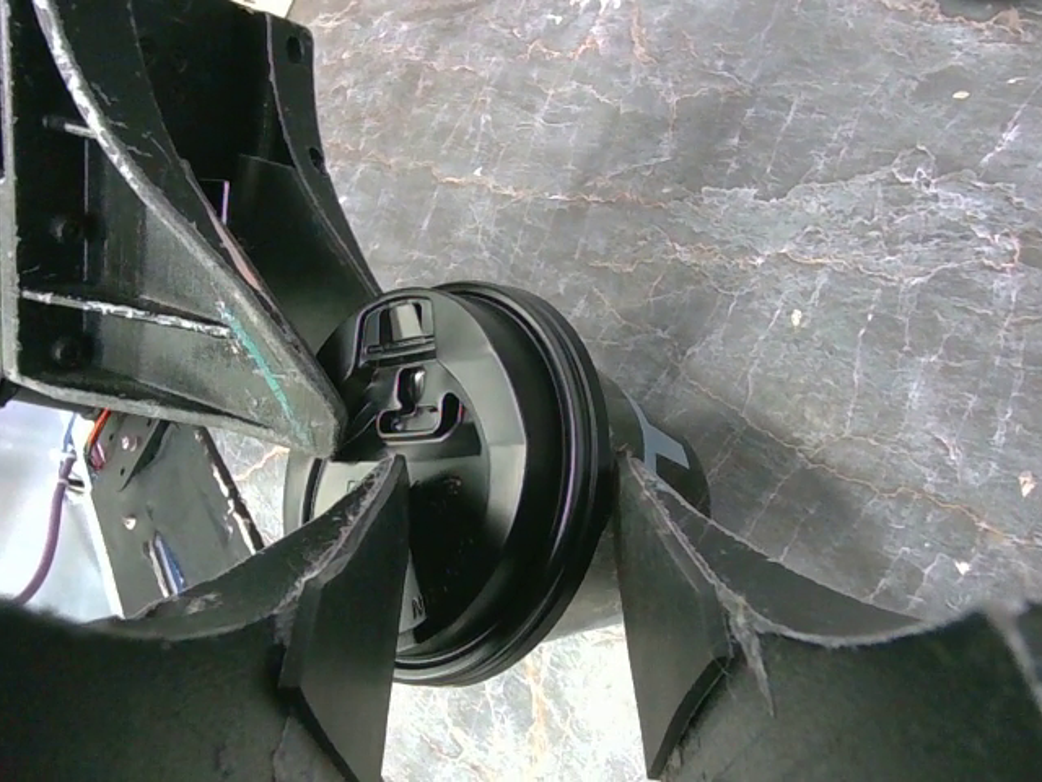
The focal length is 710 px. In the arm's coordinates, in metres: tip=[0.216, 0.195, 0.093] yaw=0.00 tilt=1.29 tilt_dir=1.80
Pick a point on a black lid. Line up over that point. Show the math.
Black lid: at (464, 378)
Going straight down, the gripper lands at: (513, 472)
Error right in the image ≈ 0.003 m
Error up in the image ≈ 0.015 m
Image right, in the arm's axes = (cos(yaw), sin(yaw)) = (cos(0.00), sin(0.00)) = (1.000, 0.000)
Image up, in the arm's axes = (-sin(yaw), cos(yaw)) = (0.000, 1.000)
Move = error right × image right + error up × image up = 0.003 × (1.000, 0.000) + 0.015 × (0.000, 1.000) = (0.003, 0.015) m
Goal = tip + move = (0.216, 0.195) + (0.003, 0.015) = (0.219, 0.210) m
Length of the move = √(0.003² + 0.015²) = 0.015 m
Lined up before the move (within 0.02 m)? 0.015 < 0.02, so yes
